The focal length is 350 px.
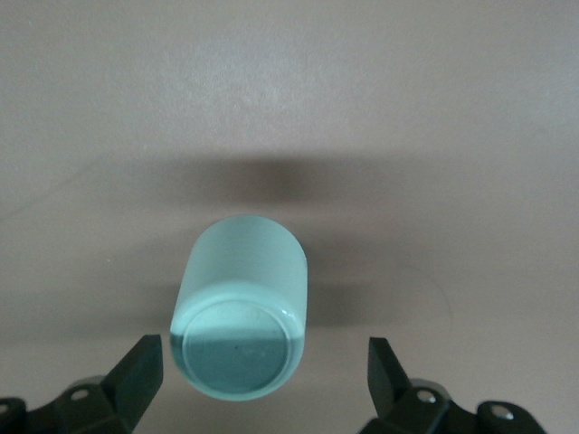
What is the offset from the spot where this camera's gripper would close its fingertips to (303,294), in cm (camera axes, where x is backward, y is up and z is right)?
(-0.9, 2.2, 1.7)

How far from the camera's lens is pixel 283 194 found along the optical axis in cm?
21.1

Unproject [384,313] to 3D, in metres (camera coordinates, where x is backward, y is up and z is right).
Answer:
(-0.234, -0.064, 0.062)

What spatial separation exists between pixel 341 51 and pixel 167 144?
111 mm

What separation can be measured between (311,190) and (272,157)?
0.03 metres

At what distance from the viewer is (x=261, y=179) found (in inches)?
8.18

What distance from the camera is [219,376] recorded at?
0.470ft

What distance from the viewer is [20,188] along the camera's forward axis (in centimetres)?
19.9

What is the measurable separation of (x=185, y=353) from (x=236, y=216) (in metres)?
0.09

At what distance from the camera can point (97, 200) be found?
8.02 inches

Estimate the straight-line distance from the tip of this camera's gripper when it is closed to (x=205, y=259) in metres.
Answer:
0.05

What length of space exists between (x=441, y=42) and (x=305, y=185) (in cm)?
11.2

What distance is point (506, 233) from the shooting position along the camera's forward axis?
227 millimetres

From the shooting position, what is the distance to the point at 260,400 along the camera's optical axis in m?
0.24

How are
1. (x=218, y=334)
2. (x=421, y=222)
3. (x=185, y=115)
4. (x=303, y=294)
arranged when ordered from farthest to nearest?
(x=421, y=222), (x=185, y=115), (x=303, y=294), (x=218, y=334)

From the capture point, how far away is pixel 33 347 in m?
0.22

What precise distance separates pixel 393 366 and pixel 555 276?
0.18m

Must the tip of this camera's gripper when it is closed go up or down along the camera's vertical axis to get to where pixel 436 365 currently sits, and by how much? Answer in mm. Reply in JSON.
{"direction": "down", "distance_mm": 45}

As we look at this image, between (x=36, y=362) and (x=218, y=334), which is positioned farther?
(x=36, y=362)

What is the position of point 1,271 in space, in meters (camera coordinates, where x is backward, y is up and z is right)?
(-0.209, -0.032, -0.175)

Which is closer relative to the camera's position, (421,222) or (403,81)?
(403,81)

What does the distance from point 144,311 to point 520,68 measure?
27.2cm

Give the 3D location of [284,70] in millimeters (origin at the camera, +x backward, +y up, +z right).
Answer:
(-194, 83, -4)

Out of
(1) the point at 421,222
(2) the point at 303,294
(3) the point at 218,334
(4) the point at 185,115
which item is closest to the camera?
(3) the point at 218,334

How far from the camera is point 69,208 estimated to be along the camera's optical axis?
204 millimetres

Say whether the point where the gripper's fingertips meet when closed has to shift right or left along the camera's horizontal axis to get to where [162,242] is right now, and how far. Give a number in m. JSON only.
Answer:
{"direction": "left", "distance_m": 0.068}

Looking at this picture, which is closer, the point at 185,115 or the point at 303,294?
the point at 303,294
